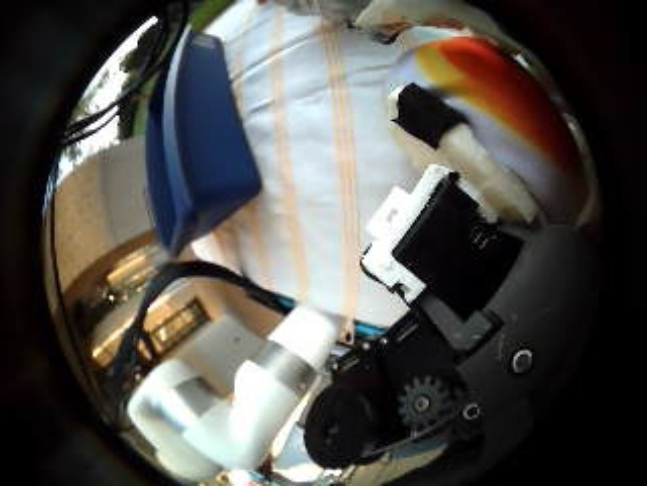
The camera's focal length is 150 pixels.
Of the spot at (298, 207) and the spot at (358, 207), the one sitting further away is the spot at (298, 207).
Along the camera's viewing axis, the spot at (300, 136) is 122 millimeters out.
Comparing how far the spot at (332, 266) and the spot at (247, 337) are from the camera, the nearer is the spot at (332, 266).
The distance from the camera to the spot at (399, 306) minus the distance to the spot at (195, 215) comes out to 55 millimeters.
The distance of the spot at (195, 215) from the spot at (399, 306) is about 192 millimeters.
